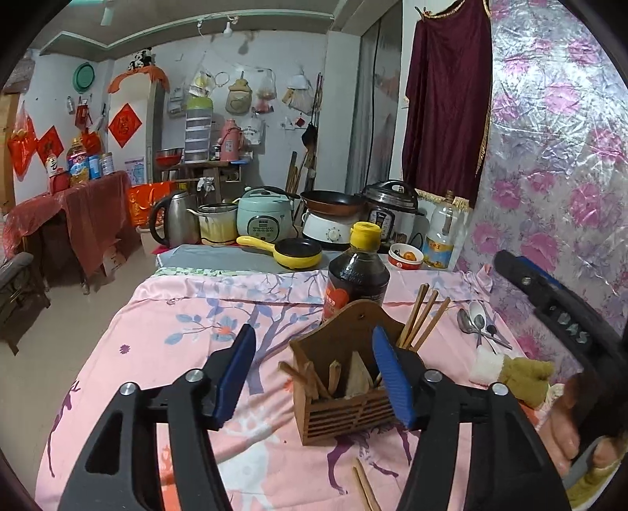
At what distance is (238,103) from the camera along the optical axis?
180.5 centimetres

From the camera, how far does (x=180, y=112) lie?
68.30 inches

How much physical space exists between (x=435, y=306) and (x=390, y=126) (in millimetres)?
2047

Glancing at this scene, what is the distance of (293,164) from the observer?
2.226 meters

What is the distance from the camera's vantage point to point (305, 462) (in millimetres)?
241

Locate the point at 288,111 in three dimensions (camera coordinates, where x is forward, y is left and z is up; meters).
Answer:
(1.965, 0.255, 1.501)

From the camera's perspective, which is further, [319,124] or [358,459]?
[319,124]

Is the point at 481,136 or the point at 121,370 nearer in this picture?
the point at 121,370

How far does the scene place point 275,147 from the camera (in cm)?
212.9

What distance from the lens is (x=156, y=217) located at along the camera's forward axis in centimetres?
79.8

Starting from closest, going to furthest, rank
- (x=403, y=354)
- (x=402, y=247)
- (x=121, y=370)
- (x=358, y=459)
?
(x=403, y=354) → (x=358, y=459) → (x=121, y=370) → (x=402, y=247)

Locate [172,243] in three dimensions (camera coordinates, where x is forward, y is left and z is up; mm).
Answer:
(834, 566, 94)

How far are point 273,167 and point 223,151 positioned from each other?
0.584 meters

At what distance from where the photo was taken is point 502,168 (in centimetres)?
49.9

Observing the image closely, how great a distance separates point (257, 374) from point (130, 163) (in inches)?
92.60

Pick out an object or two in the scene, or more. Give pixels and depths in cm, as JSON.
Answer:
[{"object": "pink tablecloth", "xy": [165, 354], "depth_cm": 36.3}, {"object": "dark sauce bottle", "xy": [358, 275], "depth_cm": 26.5}, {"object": "yellow pan", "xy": [296, 254], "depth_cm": 71.6}, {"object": "wooden utensil holder", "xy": [345, 409], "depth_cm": 24.2}]

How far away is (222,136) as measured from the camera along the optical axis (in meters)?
1.723

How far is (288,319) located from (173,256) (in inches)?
19.48
